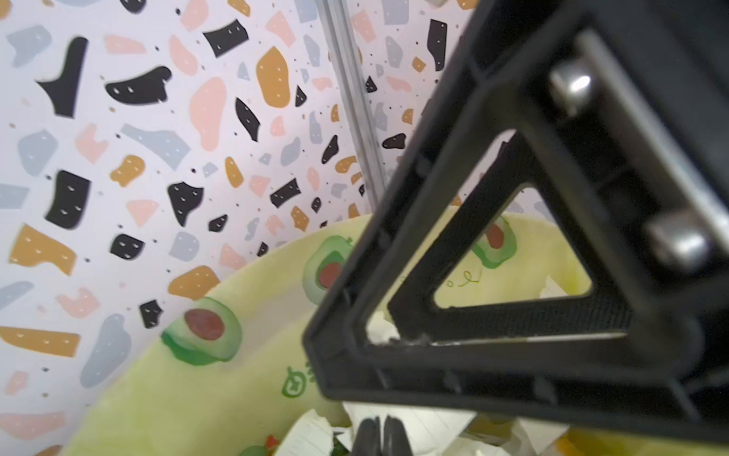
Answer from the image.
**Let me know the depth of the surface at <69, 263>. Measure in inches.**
13.1 inches

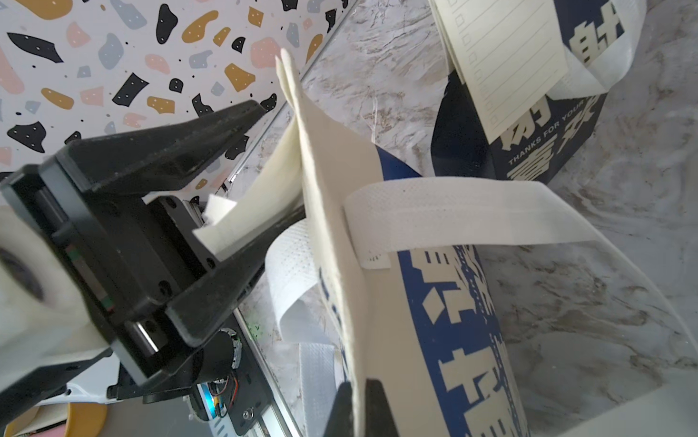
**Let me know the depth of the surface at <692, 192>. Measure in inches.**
10.3 inches

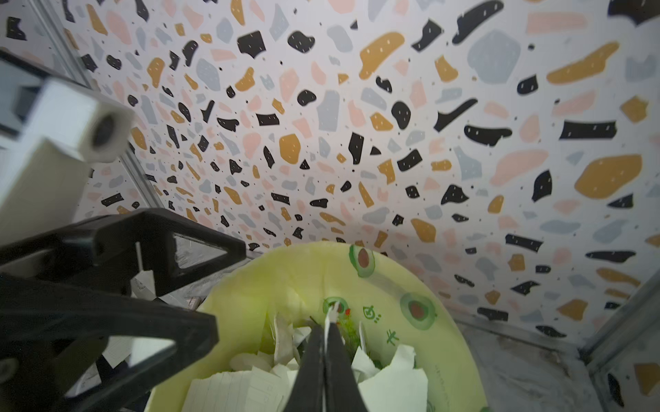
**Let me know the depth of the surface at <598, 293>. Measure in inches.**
15.6 inches

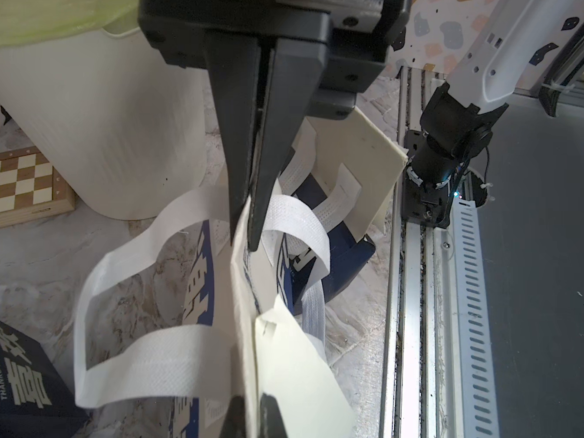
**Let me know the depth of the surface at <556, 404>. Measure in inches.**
14.4 inches

